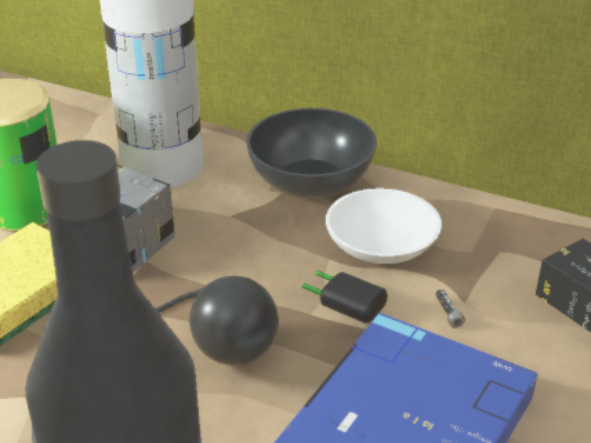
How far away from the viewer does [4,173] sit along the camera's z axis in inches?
31.71

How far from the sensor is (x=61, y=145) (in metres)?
0.39

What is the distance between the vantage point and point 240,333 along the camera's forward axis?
67.6cm

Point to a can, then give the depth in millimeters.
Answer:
[7, 149], 793 millimeters

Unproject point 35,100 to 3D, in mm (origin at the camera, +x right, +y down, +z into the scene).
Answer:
(-209, -98, 804)

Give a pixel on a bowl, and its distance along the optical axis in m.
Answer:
[383, 225], 0.845 m

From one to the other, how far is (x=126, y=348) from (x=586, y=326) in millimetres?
440

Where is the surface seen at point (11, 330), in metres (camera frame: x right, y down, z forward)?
(-0.211, 0.081, 0.735)

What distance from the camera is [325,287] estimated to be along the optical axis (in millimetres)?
757

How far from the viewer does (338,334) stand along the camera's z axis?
2.434ft

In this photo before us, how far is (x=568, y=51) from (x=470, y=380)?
54.5cm

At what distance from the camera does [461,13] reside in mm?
1130

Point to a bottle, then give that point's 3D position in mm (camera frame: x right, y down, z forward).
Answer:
(118, 434), at (-74, 89, 413)

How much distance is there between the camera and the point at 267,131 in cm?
91.3

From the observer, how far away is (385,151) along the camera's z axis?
1.27m
